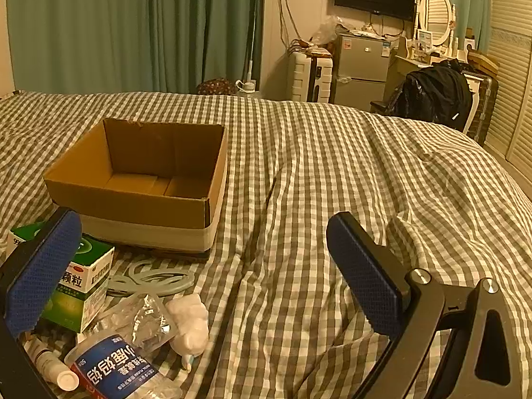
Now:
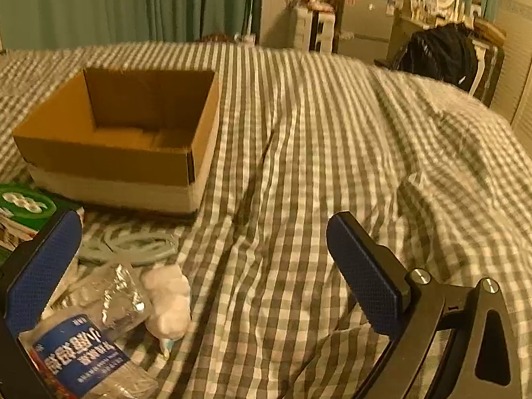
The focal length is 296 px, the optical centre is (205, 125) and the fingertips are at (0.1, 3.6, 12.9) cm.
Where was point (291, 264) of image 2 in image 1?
[292, 293]
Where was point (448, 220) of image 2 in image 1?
[429, 251]
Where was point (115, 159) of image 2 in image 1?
[142, 205]
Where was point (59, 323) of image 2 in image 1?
[98, 342]
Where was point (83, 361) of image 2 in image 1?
[122, 372]
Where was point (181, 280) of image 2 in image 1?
[200, 307]
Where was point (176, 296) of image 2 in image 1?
[196, 319]
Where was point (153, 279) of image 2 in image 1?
[175, 307]
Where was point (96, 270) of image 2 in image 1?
[123, 300]
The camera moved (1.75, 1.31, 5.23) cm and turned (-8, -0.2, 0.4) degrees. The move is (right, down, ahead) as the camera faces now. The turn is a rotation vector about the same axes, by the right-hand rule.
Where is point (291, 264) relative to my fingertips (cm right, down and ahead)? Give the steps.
In image 1: (292, 293)
Lens distortion: too large to triangulate
Depth ≈ 25.3 cm
Right of the camera ≈ 8.2 cm
Down from the camera ≈ 13.4 cm
From the fingertips = (right, down, depth) − fingertips = (8.2, 13.4, 25.3) − (0.1, 3.6, 12.9) = (8.1, 9.8, 12.4) cm
If I closed now, would that point be between the fingertips? no
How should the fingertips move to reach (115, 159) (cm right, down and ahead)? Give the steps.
In image 1: (142, 205)
Lens distortion: small
Corrected for the turn = (142, 205) rotated by (8, 0.2, -0.4) degrees = (145, 162)
Shift in x = 145 − 115 = 30 px
Pixels from centre = 145 − 205 = -60 px
Depth = (focal length × move right − pixels from centre × move ahead) / shift = (296 × 1.75 − (-60) × 5.23) / 30 = (518 − (-313.8)) / 30 = 831.8 / 30 = 27.7 cm
Right of the camera ≈ -8.7 cm
Down from the camera ≈ 3.3 cm
From the fingertips = (right, down, depth) − fingertips = (-8.7, 3.3, 27.7) − (0.1, 3.6, 12.9) = (-8.8, -0.3, 14.8) cm
If I closed now, would that point be between the fingertips? no
